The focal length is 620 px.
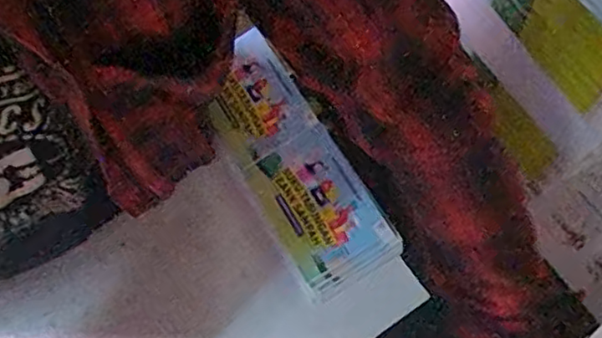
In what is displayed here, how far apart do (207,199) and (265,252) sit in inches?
3.69

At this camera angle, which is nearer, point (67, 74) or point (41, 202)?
point (67, 74)

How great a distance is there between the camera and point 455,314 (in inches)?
20.62

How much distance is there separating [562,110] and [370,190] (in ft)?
0.73

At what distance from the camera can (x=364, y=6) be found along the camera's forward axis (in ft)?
1.17

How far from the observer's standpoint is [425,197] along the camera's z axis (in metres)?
0.47

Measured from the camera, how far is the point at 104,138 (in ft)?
1.33

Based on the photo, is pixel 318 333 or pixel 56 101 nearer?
pixel 56 101

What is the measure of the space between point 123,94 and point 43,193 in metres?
0.11

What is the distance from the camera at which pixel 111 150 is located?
427mm

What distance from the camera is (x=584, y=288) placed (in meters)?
0.64

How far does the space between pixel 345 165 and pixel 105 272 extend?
0.974ft

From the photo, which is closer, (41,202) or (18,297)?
(41,202)

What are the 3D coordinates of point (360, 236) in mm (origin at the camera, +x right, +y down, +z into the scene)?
(65, 73, 670)

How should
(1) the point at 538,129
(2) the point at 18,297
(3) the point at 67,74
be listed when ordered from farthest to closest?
1. (2) the point at 18,297
2. (1) the point at 538,129
3. (3) the point at 67,74

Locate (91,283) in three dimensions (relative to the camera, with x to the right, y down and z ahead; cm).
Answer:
(-23.5, 12.8, 69.4)

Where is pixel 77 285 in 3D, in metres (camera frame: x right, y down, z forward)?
(-0.250, 0.131, 0.693)

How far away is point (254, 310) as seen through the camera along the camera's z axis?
2.218ft

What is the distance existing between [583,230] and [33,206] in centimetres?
54.2

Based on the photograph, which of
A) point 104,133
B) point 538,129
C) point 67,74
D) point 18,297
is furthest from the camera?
point 18,297

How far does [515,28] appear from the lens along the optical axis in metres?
0.57

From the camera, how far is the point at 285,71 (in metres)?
0.75

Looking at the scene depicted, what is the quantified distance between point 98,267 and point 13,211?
293 mm
